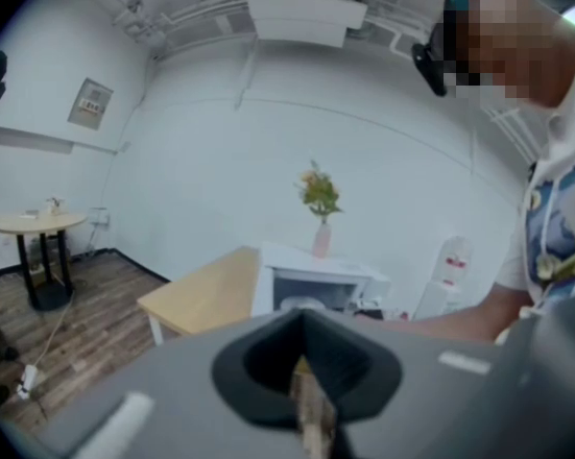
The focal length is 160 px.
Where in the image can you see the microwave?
[314,284]

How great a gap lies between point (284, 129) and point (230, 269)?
1.22m

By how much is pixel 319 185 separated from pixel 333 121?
1141mm

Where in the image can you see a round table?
(39,221)

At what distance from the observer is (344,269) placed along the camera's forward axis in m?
0.48

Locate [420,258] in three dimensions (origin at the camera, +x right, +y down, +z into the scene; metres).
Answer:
(1.220, 0.265, 1.162)

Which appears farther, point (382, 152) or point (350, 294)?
point (382, 152)

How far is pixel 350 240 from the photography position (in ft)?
4.06

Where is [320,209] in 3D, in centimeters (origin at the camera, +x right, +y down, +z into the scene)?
(11.9, -7.3, 55.0)

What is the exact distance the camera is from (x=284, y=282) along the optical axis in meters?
0.61

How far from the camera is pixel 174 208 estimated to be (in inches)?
57.04

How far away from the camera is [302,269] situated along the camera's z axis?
1.337ft

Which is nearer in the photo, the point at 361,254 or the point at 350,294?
the point at 350,294

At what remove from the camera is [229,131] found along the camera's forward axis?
52.67 inches

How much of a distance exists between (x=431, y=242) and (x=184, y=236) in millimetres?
2405

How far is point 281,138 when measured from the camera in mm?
1279

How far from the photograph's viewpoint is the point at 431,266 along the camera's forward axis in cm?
114.8

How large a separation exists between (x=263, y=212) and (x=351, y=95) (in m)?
1.41
